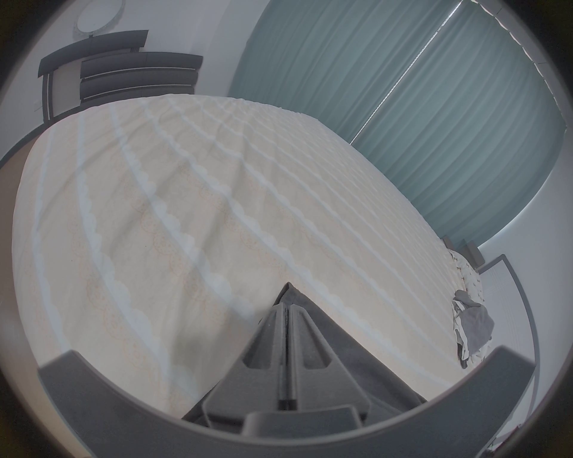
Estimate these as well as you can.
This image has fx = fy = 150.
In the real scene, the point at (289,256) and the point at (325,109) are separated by 1563 mm, point to point.
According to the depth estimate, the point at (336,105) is 1121 mm from the camera.
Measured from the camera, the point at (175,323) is 91 mm away.
